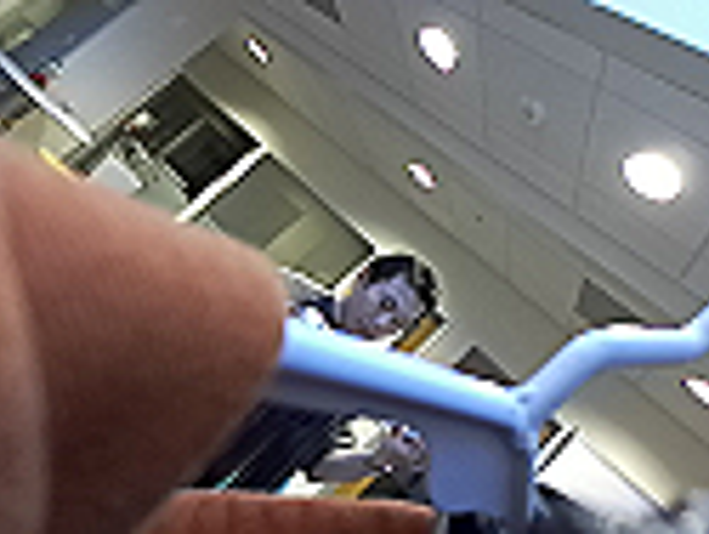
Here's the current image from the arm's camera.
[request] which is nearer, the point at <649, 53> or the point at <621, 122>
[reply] the point at <649, 53>
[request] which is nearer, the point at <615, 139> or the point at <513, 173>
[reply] the point at <615, 139>
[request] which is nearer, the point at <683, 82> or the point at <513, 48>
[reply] the point at <683, 82>
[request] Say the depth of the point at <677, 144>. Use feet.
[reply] 5.8 feet
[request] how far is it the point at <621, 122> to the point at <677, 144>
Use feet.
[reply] 0.8 feet
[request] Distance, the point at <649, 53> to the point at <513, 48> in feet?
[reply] 2.0 feet
